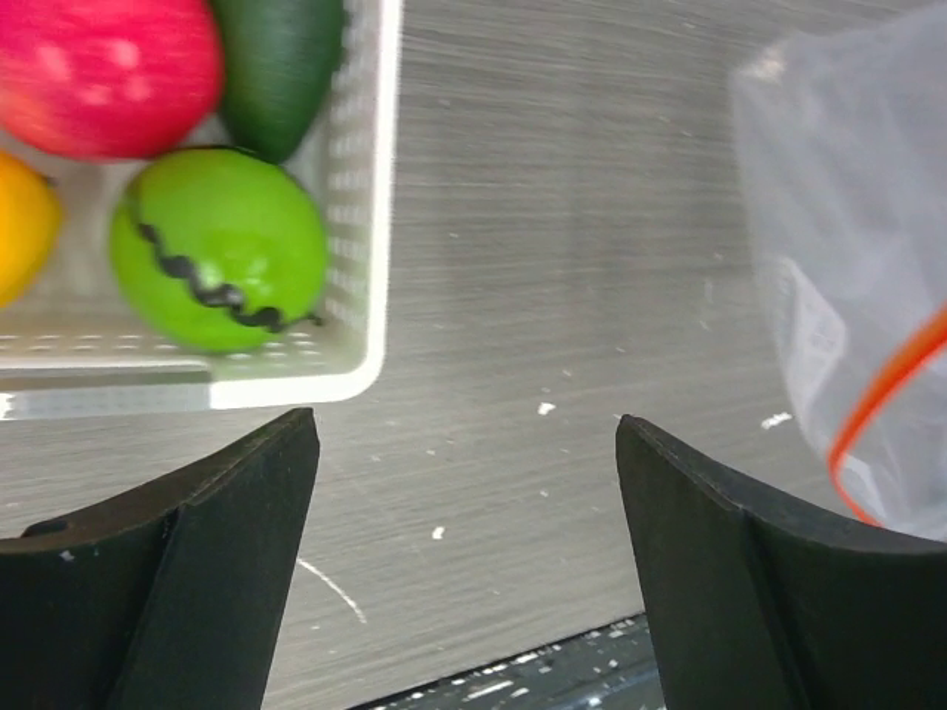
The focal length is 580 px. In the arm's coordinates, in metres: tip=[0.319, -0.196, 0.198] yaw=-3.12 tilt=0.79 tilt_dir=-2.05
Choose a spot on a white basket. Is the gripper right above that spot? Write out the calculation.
White basket: pixel (77, 354)
Where the gripper would land: (360, 351)
Offset right in the image ~ -0.105 m
Offset up in the image ~ 0.000 m
Image right, in the arm's axes = (cos(yaw), sin(yaw)) = (cos(-3.12), sin(-3.12)) = (-1.000, -0.022)
Image up, in the arm's axes = (-sin(yaw), cos(yaw)) = (0.022, -1.000)
Move = offset right * image right + offset up * image up = -0.105 * (-1.000, -0.022) + 0.000 * (0.022, -1.000) = (0.105, 0.002) m
New position = tip + move = (0.319, -0.196) + (0.105, 0.002) = (0.424, -0.194) m
Distance to move = sqrt(0.105**2 + 0.002**2) = 0.105 m
Lined up (within 0.02 m)? 0.105 >= 0.02, so no
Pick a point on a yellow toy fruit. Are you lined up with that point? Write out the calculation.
Yellow toy fruit: pixel (31, 213)
Where the gripper would land: (360, 351)
Offset right in the image ~ -0.111 m
Offset up in the image ~ 0.054 m
Image right, in the arm's axes = (cos(yaw), sin(yaw)) = (cos(-3.12), sin(-3.12)) = (-1.000, -0.022)
Image up, in the arm's axes = (-sin(yaw), cos(yaw)) = (0.022, -1.000)
Move = offset right * image right + offset up * image up = -0.111 * (-1.000, -0.022) + 0.054 * (0.022, -1.000) = (0.112, -0.052) m
New position = tip + move = (0.319, -0.196) + (0.112, -0.052) = (0.431, -0.248) m
Distance to move = sqrt(0.112**2 + (-0.052)**2) = 0.123 m
Lined up (within 0.02 m)? 0.123 >= 0.02, so no
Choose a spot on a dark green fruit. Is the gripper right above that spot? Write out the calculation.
Dark green fruit: pixel (281, 43)
Where the gripper would land: (360, 351)
Offset right in the image ~ -0.022 m
Offset up in the image ~ 0.120 m
Image right, in the arm's axes = (cos(yaw), sin(yaw)) = (cos(-3.12), sin(-3.12)) = (-1.000, -0.022)
Image up, in the arm's axes = (-sin(yaw), cos(yaw)) = (0.022, -1.000)
Move = offset right * image right + offset up * image up = -0.022 * (-1.000, -0.022) + 0.120 * (0.022, -1.000) = (0.025, -0.120) m
New position = tip + move = (0.319, -0.196) + (0.025, -0.120) = (0.344, -0.316) m
Distance to move = sqrt(0.025**2 + (-0.120)**2) = 0.123 m
Lined up (within 0.02 m)? 0.123 >= 0.02, so no
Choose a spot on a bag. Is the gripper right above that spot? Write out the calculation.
Bag: pixel (839, 114)
Where the gripper would land: (360, 351)
Offset right in the image ~ 0.392 m
Offset up in the image ~ 0.141 m
Image right, in the arm's axes = (cos(yaw), sin(yaw)) = (cos(-3.12), sin(-3.12)) = (-1.000, -0.022)
Image up, in the arm's axes = (-sin(yaw), cos(yaw)) = (0.022, -1.000)
Move = offset right * image right + offset up * image up = 0.392 * (-1.000, -0.022) + 0.141 * (0.022, -1.000) = (-0.389, -0.150) m
New position = tip + move = (0.319, -0.196) + (-0.389, -0.150) = (-0.070, -0.346) m
Distance to move = sqrt((-0.389)**2 + (-0.150)**2) = 0.417 m
Lined up (within 0.02 m)? 0.417 >= 0.02, so no
